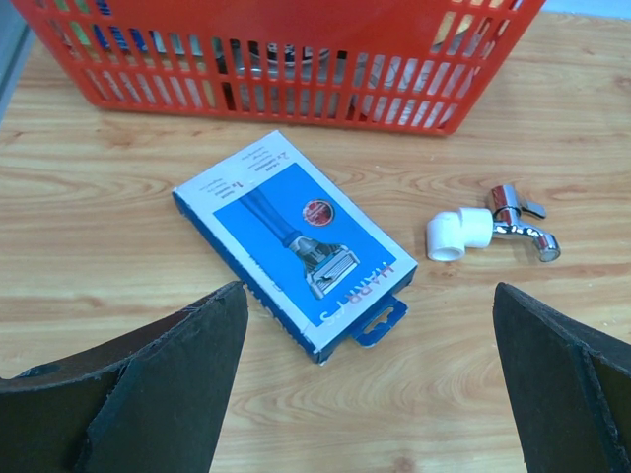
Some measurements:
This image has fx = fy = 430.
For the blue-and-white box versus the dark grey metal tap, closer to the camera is the blue-and-white box.
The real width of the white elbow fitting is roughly 2.3 inches.
